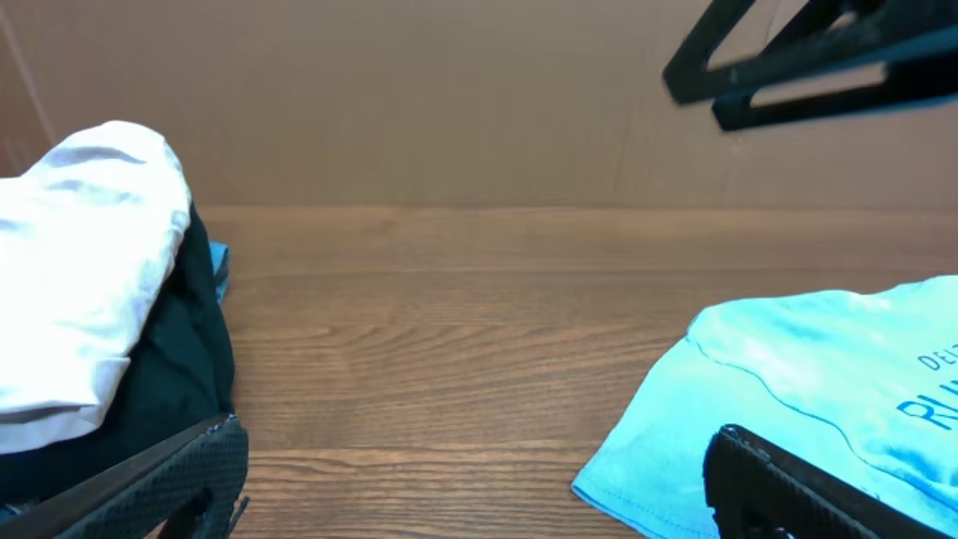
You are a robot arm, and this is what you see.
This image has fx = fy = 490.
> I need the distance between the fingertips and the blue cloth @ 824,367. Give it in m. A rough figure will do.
0.38 m
